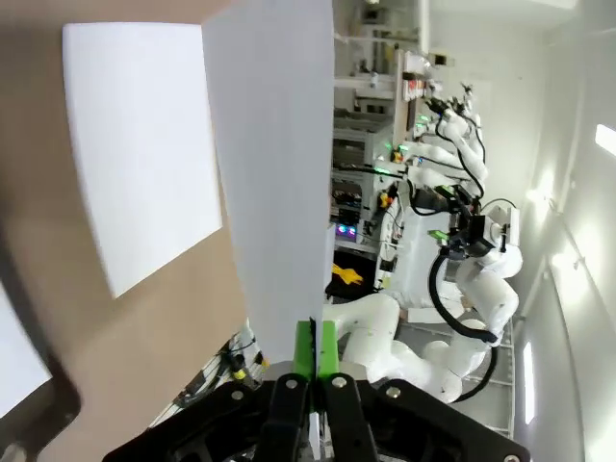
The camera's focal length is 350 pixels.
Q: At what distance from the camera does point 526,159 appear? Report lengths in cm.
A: Approximately 457.7 cm.
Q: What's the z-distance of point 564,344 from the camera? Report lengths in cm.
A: Approximately 251.5 cm.
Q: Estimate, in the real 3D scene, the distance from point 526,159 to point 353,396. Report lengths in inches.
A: Approximately 227.2 in.
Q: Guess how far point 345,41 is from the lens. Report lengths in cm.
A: Approximately 320.6 cm.
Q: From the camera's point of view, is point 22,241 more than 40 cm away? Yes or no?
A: No.
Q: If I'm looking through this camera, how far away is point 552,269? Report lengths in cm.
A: Approximately 327.6 cm.
